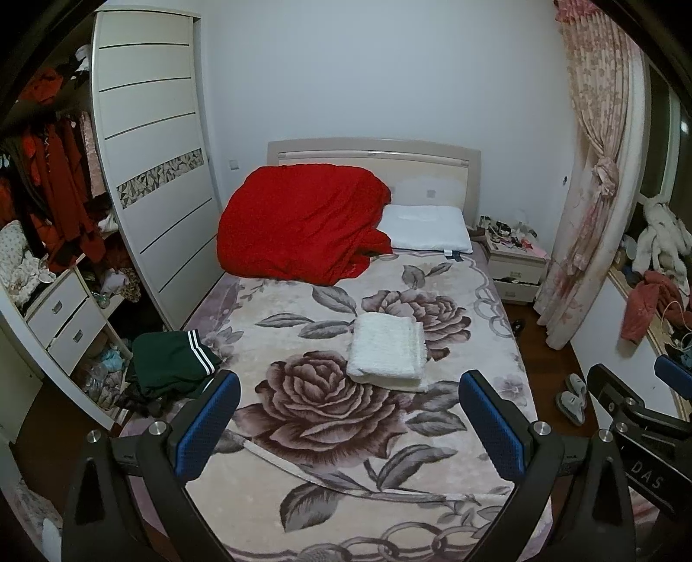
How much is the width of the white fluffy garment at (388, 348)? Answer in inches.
10 inches wide.
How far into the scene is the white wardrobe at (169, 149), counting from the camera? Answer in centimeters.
Roughly 120 centimeters from the viewpoint.
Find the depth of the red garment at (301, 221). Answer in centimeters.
It's 123 centimeters away.
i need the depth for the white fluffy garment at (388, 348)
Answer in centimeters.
The depth is 81 centimeters.
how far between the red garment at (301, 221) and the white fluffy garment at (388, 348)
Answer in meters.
Just about 0.75 meters.
